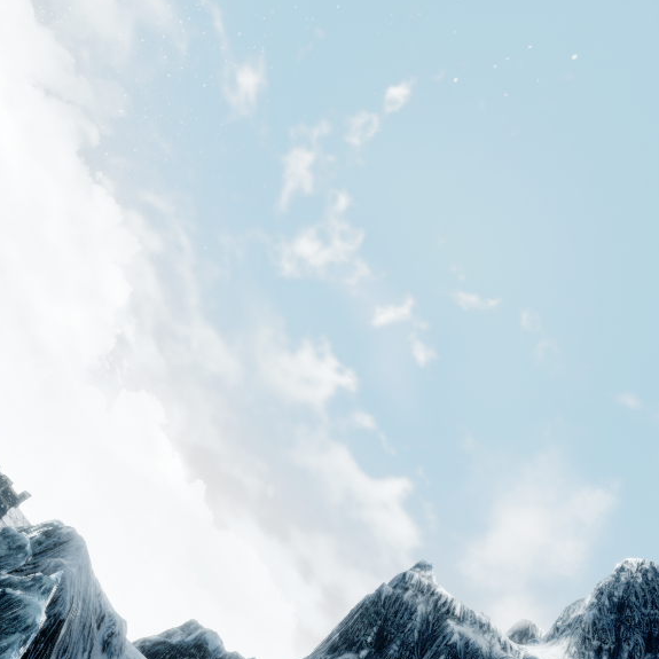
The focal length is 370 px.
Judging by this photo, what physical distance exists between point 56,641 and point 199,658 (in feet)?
39.9

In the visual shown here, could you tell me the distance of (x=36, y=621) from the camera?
5.55m

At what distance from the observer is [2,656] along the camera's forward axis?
488 cm

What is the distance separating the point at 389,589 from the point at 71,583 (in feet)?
64.7

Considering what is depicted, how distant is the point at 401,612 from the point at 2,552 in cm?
2051

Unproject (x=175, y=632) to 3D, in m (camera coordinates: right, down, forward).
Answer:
(-15.42, 30.25, 34.81)

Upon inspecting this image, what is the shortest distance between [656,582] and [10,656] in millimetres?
34036

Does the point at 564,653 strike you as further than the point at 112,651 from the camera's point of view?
Yes

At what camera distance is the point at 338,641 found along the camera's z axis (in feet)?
62.4

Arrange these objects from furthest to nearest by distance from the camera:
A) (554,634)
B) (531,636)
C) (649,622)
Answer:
(531,636)
(554,634)
(649,622)

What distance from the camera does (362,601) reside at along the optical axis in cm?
2248

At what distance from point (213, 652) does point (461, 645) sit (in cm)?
1253

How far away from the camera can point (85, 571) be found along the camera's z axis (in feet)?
28.8

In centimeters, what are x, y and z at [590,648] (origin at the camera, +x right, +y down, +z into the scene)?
(1433, 1763, 1998)

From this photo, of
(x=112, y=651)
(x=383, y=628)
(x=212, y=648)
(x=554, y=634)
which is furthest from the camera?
(x=554, y=634)

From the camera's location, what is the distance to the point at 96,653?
882cm

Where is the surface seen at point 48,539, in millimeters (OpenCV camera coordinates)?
(-7044, 5262, 8717)

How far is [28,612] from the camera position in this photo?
18.1 ft

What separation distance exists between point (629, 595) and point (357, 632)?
710 inches

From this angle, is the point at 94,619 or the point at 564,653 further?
the point at 564,653

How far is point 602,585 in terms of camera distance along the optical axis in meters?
24.8

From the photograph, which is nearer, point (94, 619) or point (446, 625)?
point (94, 619)

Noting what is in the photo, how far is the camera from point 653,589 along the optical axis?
23300 mm
